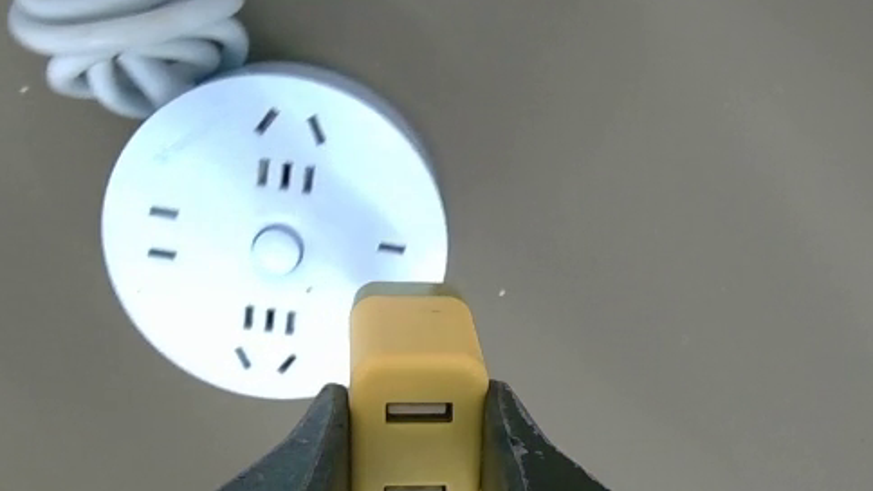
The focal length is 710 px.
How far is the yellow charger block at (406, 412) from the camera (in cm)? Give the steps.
Real size ≈ 2.4 cm
Edge pixels: (350, 412), (484, 412)
Size in the image = 484 − 350 = 134 px
Distance = focal length × real size / size in the image = 710 × 2.4 / 134 = 12.7 cm
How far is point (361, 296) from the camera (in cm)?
16.0
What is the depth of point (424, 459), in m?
0.13
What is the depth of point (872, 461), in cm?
27.5
